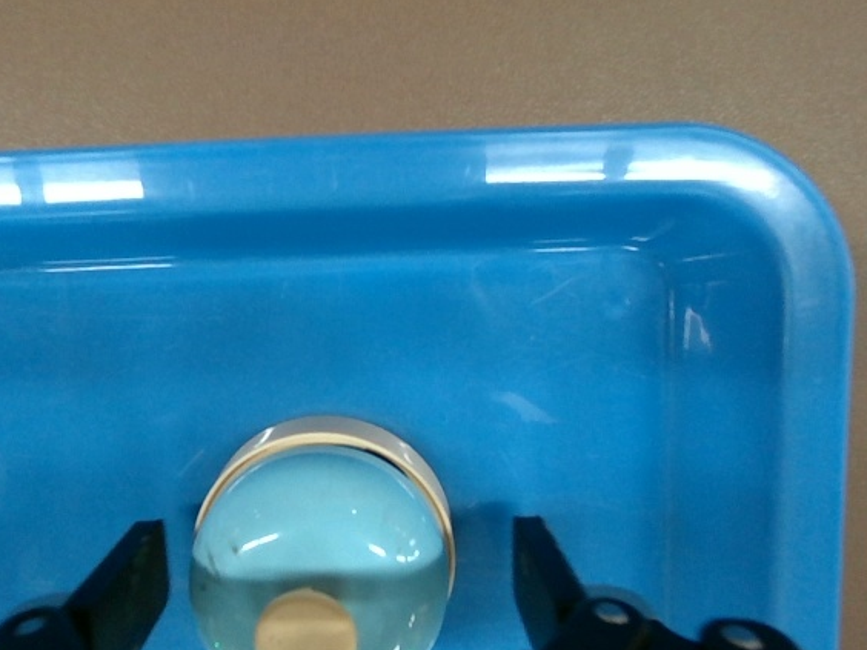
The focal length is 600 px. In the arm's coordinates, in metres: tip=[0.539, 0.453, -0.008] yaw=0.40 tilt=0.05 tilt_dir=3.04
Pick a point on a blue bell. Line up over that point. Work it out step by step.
Blue bell: pixel (322, 544)
Going straight down, the gripper lands at: (339, 529)
Error right in the image ≈ 0.001 m
Error up in the image ≈ 0.018 m (as if seen from straight overhead; perspective puts the point's pixel below the landing spot)
Image right, in the arm's axes = (cos(yaw), sin(yaw)) = (cos(0.40), sin(0.40)) = (0.921, 0.389)
Image up, in the arm's axes = (-sin(yaw), cos(yaw)) = (-0.389, 0.921)
Move = error right · image right + error up · image up = 0.001 · (0.921, 0.389) + 0.018 · (-0.389, 0.921) = (-0.006, 0.017) m
Goal = tip + move = (0.539, 0.453) + (-0.006, 0.017) = (0.533, 0.470) m
Distance to move = √((-0.006)² + 0.017²) = 0.018 m
Lined up to begin with (within 0.02 m)? 0.018 < 0.02, so yes
